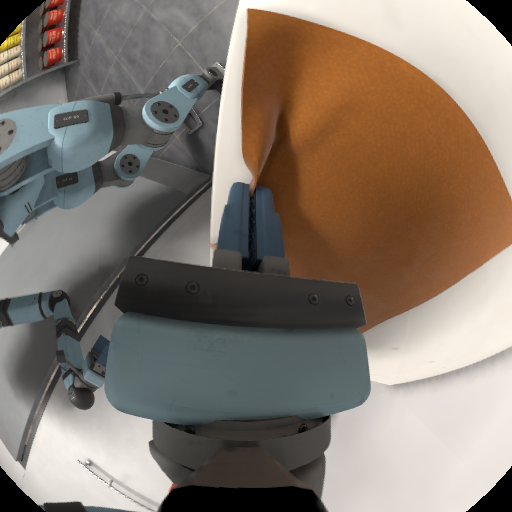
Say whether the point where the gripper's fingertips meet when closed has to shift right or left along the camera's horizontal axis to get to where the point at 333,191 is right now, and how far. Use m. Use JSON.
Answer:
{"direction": "right", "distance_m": 0.058}

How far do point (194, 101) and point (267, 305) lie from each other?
28.05 inches

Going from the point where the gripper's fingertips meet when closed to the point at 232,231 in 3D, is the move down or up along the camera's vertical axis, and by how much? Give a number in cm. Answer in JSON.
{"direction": "down", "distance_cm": 2.1}

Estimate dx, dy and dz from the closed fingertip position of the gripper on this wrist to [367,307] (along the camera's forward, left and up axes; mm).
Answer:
(66, -131, -89)

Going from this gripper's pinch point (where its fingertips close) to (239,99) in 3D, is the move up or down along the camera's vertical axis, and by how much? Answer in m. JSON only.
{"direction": "up", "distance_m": 0.066}

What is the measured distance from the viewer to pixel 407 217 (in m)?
0.106

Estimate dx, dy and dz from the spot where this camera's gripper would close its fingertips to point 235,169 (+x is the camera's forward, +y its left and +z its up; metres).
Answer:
(0.013, 0.009, 0.033)

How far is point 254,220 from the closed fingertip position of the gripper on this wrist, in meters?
0.032

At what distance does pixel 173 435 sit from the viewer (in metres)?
0.036

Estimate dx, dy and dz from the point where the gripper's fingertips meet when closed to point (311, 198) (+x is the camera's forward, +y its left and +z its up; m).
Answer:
(0.006, -0.046, 0.008)

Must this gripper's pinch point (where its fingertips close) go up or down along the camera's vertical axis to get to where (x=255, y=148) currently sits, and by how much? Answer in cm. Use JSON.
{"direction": "up", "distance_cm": 2.2}

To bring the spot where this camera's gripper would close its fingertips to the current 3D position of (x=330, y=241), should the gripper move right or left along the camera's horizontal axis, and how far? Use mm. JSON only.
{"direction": "right", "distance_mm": 67}

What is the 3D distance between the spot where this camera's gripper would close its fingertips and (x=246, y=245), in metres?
0.050

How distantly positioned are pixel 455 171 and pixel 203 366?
0.521 feet

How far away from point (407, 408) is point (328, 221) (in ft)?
1.788

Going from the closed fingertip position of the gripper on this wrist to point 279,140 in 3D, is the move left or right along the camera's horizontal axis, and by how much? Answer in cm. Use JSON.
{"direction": "right", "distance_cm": 2.1}

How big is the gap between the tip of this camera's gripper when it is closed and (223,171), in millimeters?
43

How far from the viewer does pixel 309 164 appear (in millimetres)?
115

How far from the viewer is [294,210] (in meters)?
0.146

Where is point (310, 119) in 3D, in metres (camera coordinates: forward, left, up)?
(0.091, -0.030, 0.076)
